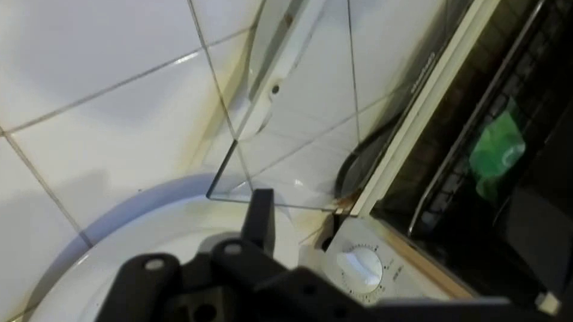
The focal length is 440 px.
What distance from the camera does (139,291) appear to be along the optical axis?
10.1 centimetres

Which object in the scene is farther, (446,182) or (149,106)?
(446,182)

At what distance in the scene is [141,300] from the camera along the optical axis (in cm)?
9.8

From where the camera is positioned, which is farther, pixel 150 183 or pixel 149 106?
pixel 150 183

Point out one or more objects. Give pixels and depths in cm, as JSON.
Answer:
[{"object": "pale handle", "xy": [308, 20], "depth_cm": 25.1}]

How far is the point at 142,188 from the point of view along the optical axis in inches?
11.26

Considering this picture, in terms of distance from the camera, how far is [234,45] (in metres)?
0.272

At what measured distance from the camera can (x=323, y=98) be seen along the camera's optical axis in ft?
1.119

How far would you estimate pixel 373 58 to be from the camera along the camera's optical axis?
1.158 ft

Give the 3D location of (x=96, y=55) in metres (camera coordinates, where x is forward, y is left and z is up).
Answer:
(0.229, 0.097, 0.054)

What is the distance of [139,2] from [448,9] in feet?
0.887

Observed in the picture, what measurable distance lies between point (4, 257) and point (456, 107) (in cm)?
36.5

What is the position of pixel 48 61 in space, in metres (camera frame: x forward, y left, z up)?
(0.218, 0.114, 0.048)

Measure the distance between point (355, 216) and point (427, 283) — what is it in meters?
0.091

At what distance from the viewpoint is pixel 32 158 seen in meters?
0.237

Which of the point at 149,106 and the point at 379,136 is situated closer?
the point at 149,106

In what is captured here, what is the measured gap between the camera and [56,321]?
0.275 meters

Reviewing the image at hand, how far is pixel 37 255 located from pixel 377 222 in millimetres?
257
